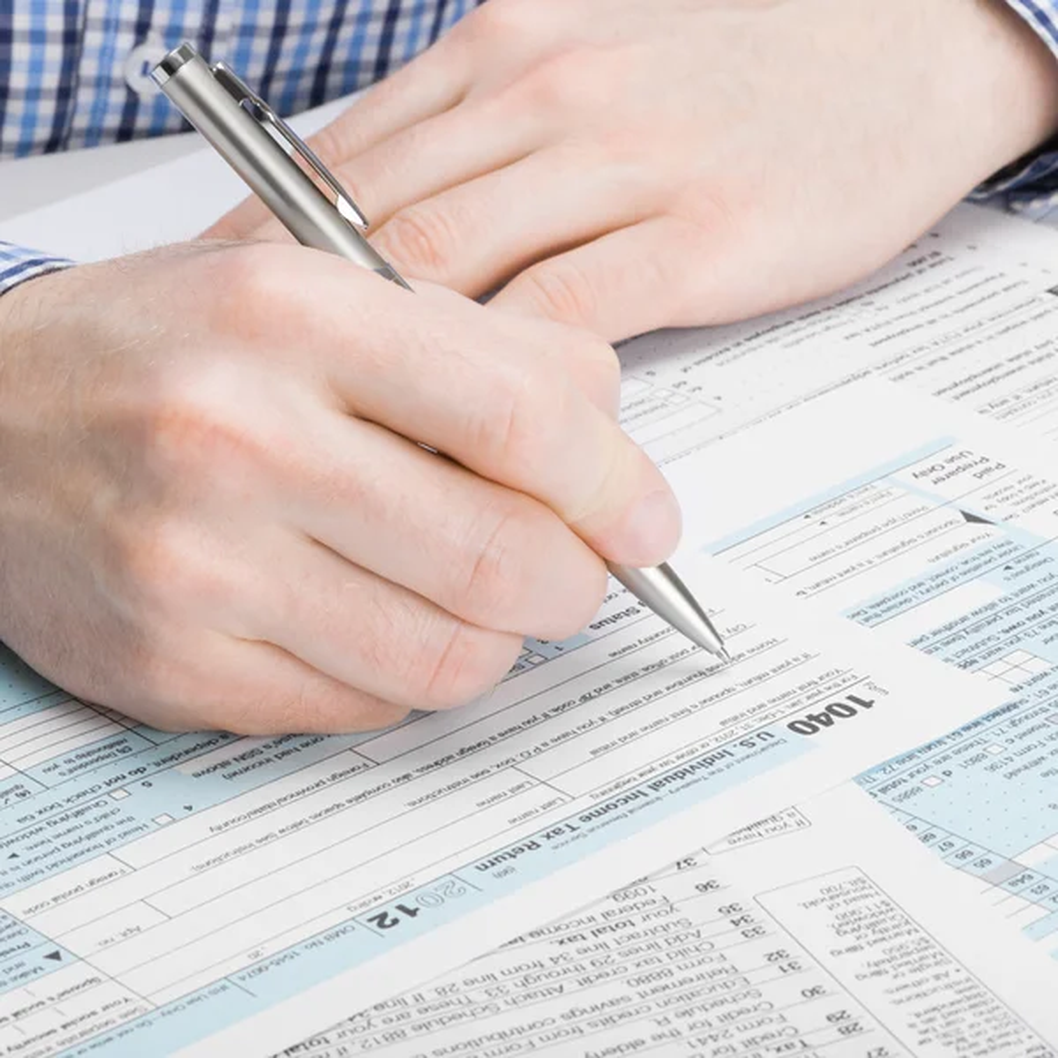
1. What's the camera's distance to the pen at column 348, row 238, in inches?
16.1
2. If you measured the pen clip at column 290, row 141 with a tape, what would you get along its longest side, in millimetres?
37
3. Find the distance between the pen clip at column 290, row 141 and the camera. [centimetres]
42.1
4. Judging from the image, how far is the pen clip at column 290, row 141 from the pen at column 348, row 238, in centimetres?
2.4
